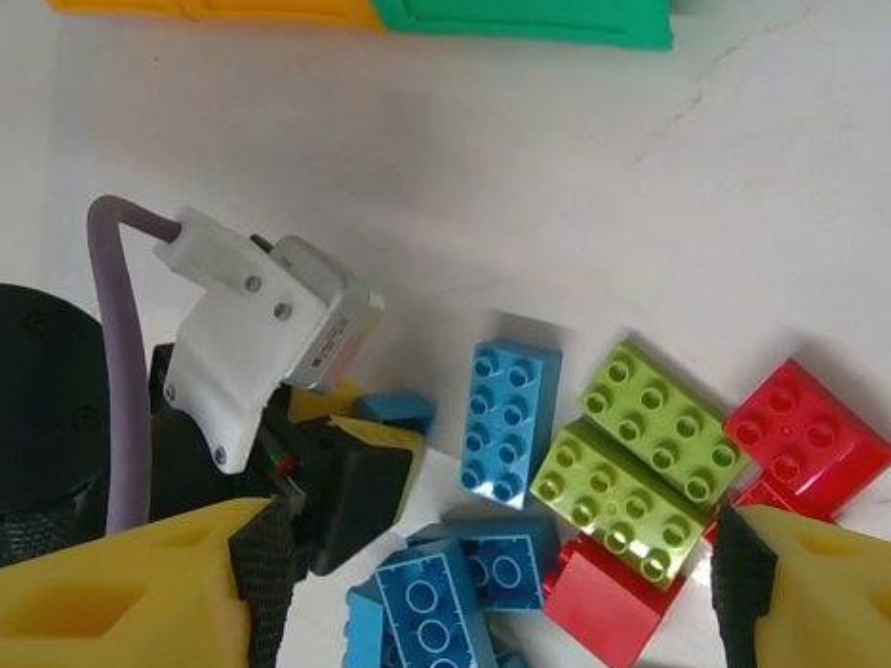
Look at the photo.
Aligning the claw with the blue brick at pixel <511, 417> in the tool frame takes 4 mm right and 117 mm down.
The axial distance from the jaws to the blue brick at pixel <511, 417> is 173 mm.
